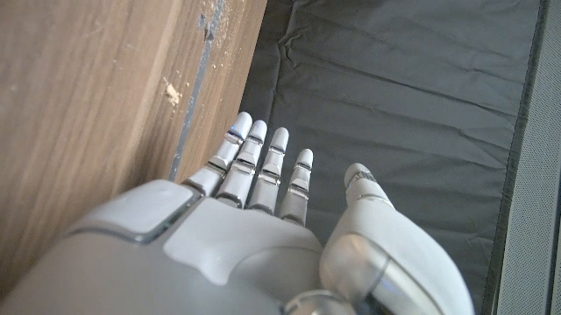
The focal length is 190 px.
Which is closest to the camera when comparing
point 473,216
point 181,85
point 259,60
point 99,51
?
point 99,51

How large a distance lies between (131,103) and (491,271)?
93.4cm

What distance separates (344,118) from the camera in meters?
0.55

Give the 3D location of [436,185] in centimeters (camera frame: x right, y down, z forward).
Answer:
(45.2, 5.6, 57.5)

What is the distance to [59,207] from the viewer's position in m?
0.11

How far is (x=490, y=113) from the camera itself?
595 millimetres

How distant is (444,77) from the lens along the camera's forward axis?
1.907ft

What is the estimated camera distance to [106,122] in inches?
5.06

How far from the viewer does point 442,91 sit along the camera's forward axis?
0.58 metres

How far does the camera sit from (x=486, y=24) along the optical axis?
1.962ft

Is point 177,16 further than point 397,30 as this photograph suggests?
No

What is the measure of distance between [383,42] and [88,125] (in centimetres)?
67.7

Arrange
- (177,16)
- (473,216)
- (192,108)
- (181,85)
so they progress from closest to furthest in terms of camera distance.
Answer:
(177,16) → (181,85) → (192,108) → (473,216)

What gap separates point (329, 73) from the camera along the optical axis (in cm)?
54.4

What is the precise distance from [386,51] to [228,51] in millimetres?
474

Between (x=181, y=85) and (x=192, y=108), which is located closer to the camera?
(x=181, y=85)

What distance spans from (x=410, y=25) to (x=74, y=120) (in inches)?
30.07

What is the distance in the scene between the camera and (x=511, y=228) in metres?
0.59

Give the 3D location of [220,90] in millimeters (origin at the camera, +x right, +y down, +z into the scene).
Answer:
(-108, -117, 333)

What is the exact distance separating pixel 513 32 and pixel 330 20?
58.6 centimetres

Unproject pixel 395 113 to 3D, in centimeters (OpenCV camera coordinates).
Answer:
(32.4, -13.7, 56.4)

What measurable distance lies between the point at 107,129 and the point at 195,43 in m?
0.13

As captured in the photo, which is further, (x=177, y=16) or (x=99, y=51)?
(x=177, y=16)
